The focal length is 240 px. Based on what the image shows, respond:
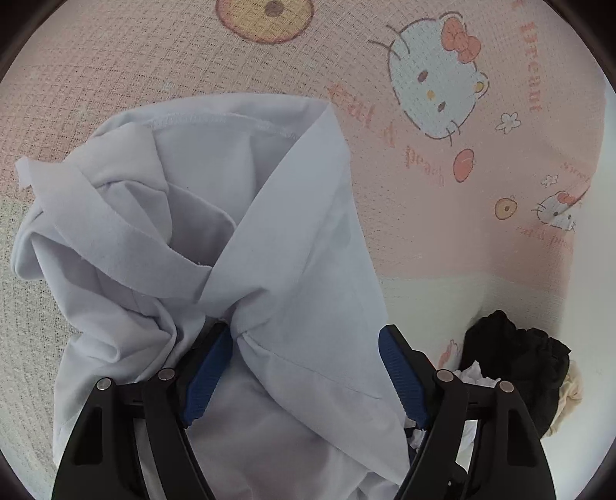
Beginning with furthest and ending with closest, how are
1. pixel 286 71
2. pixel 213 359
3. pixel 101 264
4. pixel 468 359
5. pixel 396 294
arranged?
pixel 468 359 → pixel 396 294 → pixel 286 71 → pixel 213 359 → pixel 101 264

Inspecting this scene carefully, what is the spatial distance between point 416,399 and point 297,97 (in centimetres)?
17.3

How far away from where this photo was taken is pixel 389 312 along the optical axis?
0.651 feet

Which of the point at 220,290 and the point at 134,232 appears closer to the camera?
the point at 134,232

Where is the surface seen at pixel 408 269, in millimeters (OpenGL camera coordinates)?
(101, -8, -217)

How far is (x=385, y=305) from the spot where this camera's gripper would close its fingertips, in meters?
0.091

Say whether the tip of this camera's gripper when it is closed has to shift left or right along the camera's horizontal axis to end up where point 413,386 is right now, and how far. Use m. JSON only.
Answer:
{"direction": "right", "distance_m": 0.040}

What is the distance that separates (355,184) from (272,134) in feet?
0.242

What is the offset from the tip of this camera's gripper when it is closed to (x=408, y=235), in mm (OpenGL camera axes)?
(101, 60, -85)

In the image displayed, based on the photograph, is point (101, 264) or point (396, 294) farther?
point (396, 294)

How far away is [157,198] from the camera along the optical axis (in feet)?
0.241

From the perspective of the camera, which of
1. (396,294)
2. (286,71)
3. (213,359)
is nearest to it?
(213,359)

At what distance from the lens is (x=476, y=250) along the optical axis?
366 mm

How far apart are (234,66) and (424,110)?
0.202 meters

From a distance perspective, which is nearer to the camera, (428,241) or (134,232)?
(134,232)

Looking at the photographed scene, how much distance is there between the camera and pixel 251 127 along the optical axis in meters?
0.116

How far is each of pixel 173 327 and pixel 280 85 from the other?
0.152m

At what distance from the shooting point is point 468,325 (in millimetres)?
348

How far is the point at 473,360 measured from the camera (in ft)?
1.016

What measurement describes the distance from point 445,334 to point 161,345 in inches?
13.13

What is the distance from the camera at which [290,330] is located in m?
0.128

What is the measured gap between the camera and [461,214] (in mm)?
313

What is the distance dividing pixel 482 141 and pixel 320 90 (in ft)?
0.976

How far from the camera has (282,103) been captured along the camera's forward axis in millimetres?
122

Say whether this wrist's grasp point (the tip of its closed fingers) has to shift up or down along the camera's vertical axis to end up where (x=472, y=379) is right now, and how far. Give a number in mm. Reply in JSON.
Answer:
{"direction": "down", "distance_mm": 147}

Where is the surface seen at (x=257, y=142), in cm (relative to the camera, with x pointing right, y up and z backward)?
(-2.7, 6.8, -12.2)

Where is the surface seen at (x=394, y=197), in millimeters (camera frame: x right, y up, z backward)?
(82, 58, -202)
